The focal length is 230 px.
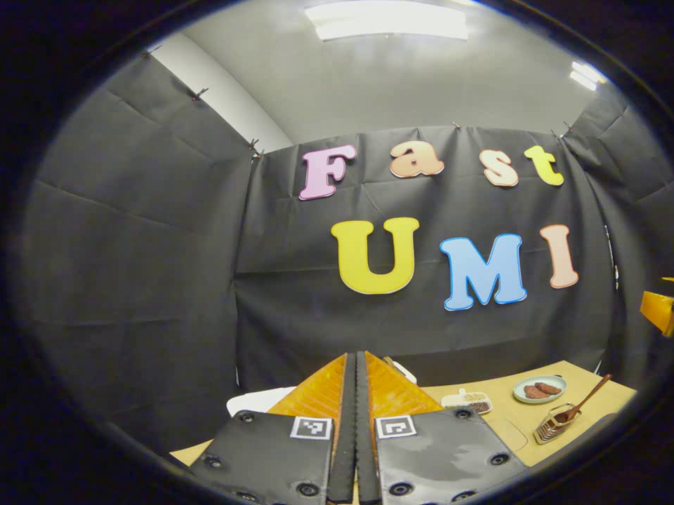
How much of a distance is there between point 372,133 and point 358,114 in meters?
1.671

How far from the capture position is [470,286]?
2.443 feet

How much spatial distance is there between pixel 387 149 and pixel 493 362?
1.225m

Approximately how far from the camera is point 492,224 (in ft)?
2.489

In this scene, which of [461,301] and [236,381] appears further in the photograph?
[236,381]

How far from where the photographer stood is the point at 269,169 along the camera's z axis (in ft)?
4.195

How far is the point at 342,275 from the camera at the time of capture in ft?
2.979

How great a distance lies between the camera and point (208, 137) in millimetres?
894

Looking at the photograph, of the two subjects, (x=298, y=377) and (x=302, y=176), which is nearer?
(x=298, y=377)

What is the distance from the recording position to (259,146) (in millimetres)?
1436

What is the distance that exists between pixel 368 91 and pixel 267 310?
2631mm

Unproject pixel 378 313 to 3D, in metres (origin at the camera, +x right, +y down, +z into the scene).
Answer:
(0.159, 0.267, 0.828)

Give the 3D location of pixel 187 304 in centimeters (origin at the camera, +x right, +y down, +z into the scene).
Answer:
(-63.6, 23.9, 76.9)

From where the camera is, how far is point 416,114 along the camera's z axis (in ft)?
6.774

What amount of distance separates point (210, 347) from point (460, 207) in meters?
1.314

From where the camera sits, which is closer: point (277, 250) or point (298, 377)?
point (298, 377)

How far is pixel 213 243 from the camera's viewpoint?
990mm
